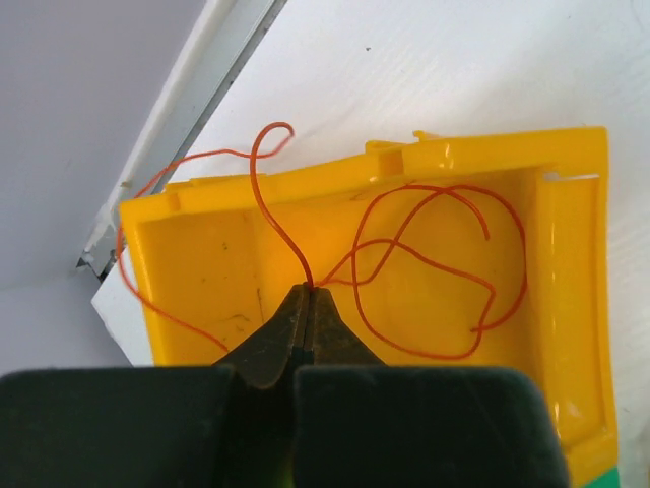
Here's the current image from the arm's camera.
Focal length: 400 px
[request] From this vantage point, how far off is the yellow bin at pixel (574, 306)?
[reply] 129 mm
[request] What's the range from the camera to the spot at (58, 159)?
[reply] 251 mm
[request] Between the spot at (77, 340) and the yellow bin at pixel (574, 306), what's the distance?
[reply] 361 mm
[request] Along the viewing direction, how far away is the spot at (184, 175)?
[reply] 250 mm
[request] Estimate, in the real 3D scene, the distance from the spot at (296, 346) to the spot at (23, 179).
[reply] 252 mm
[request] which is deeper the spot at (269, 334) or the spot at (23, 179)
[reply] the spot at (23, 179)
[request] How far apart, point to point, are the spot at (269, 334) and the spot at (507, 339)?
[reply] 127 mm
